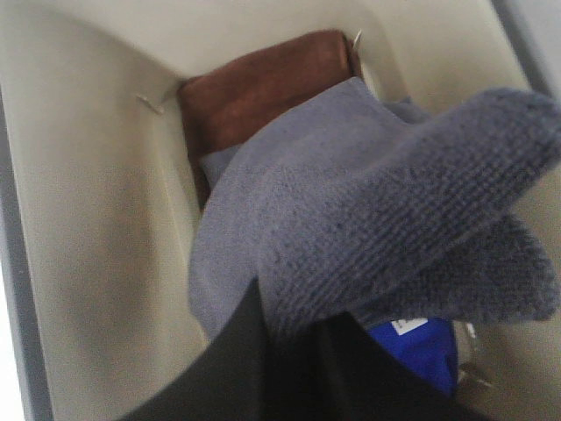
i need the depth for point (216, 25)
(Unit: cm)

34.5

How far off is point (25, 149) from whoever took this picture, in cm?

22.3

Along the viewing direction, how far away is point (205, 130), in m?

0.392

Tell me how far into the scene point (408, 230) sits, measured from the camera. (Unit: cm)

9.0

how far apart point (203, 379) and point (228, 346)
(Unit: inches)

0.4

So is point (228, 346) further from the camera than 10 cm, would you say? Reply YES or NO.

NO

